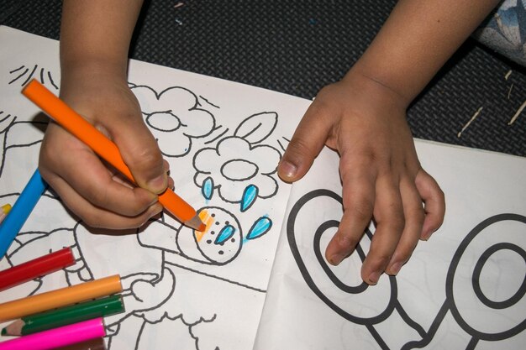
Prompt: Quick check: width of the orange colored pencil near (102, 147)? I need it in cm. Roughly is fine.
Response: 1 cm

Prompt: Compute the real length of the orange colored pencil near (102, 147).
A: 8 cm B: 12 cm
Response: B

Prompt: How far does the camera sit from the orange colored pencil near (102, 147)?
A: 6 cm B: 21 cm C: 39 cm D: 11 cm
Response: C

